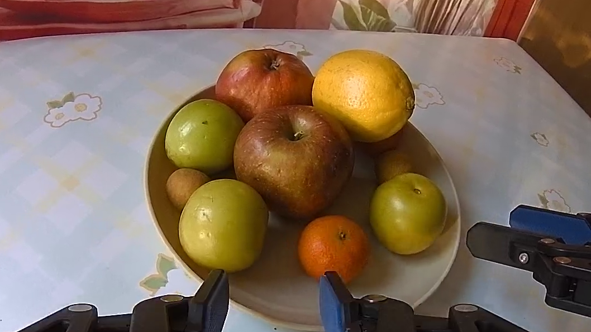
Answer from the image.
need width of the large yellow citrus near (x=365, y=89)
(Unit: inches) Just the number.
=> 2.3
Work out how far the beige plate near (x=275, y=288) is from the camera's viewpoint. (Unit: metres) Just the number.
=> 0.221
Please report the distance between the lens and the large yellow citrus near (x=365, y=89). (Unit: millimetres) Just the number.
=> 226
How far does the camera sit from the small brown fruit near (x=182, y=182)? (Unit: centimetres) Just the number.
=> 22.8
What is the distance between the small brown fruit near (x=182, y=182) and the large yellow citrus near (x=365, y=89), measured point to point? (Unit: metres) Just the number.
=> 0.114
